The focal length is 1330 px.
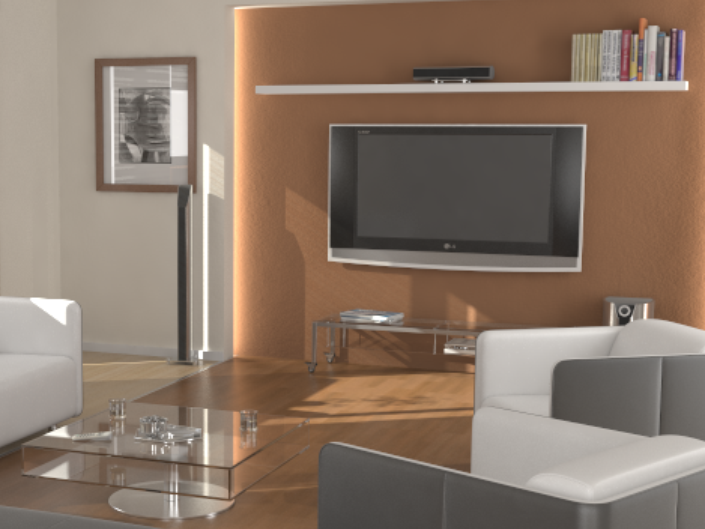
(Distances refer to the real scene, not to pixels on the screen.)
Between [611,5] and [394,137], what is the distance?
1491 millimetres

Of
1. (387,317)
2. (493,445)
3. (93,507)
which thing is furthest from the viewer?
(387,317)

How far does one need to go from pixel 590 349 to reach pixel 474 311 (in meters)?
2.45

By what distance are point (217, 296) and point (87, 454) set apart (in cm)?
330

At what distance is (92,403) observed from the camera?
24.2ft

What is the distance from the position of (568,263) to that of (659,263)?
0.52 metres

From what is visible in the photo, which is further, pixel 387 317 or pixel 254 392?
pixel 387 317

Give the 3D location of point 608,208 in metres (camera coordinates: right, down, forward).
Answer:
(1.52, -0.33, 8.21)

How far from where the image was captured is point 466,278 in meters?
8.50

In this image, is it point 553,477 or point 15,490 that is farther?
point 15,490

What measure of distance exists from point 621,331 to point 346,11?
133 inches

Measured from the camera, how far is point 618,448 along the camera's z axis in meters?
3.65

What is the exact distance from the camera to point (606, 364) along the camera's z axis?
5.31m

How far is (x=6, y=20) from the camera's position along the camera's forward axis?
8298 mm

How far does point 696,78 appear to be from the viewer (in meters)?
8.00

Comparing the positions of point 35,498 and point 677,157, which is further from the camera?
point 677,157

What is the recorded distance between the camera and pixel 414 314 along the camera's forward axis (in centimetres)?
863

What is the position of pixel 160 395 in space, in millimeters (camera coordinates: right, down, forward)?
(-1108, 759, 7609)

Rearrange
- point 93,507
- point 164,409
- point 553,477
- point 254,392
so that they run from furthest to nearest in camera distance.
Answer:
point 254,392, point 164,409, point 93,507, point 553,477

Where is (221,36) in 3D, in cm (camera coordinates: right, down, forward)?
(-84, -146, 856)

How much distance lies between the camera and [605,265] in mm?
8246

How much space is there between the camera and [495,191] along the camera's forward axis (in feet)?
27.2

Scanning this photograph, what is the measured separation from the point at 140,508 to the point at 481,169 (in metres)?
3.75
